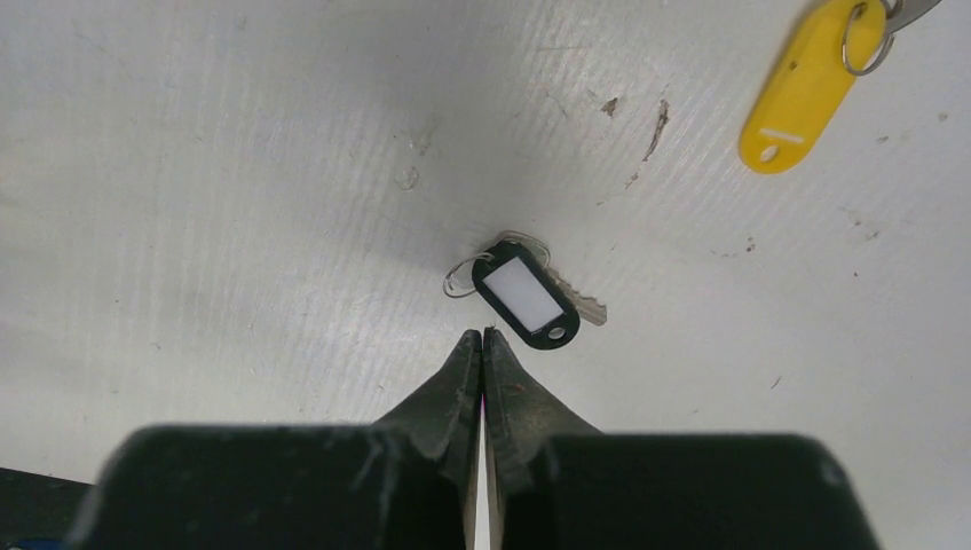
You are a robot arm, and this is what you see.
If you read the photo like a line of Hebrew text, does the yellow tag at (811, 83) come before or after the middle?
before
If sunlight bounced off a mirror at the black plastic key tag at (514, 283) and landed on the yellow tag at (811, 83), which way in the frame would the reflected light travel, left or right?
right
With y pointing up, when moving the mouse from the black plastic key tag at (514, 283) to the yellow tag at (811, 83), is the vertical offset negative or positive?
positive
